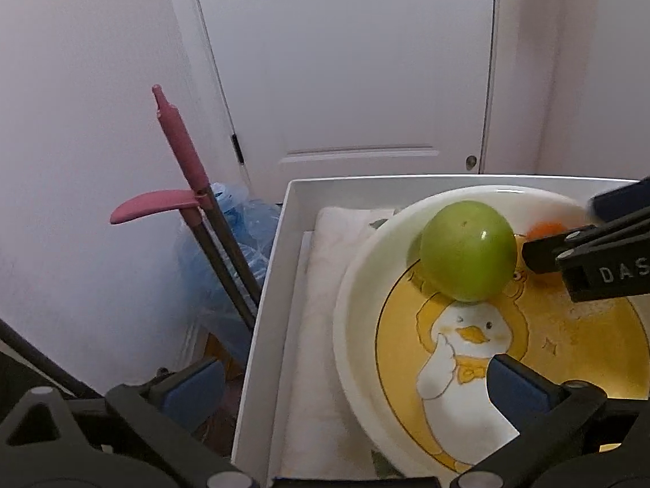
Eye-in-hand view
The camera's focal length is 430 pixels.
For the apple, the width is 5.7 centimetres.
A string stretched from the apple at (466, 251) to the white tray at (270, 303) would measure 10.4 centimetres.
